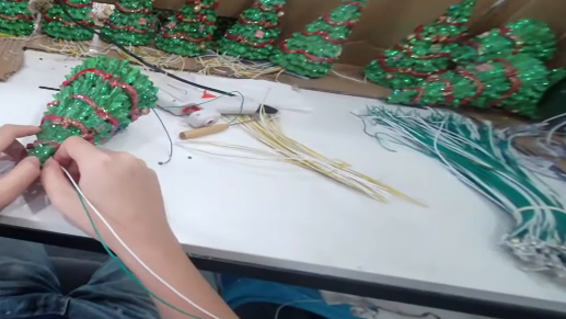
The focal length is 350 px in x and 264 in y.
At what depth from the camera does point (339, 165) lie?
446 millimetres

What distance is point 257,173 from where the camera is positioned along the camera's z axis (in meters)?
0.387

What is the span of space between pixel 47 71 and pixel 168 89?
0.174 m

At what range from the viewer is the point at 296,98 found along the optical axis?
578 millimetres

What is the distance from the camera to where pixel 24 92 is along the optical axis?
343mm

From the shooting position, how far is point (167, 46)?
59.7cm

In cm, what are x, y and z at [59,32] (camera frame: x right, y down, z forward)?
(-32.8, -29.0, 49.8)

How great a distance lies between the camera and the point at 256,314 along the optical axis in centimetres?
98.0

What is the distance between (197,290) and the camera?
0.237m

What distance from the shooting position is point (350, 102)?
624 mm

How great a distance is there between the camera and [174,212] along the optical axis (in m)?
0.296

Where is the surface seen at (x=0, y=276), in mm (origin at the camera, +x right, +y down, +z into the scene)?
(-311, 204, 342)

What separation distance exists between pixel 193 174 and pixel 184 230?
83 millimetres

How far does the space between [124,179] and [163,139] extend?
0.169m

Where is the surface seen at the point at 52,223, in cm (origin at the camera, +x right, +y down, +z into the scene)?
(-14.9, 6.6, 22.1)
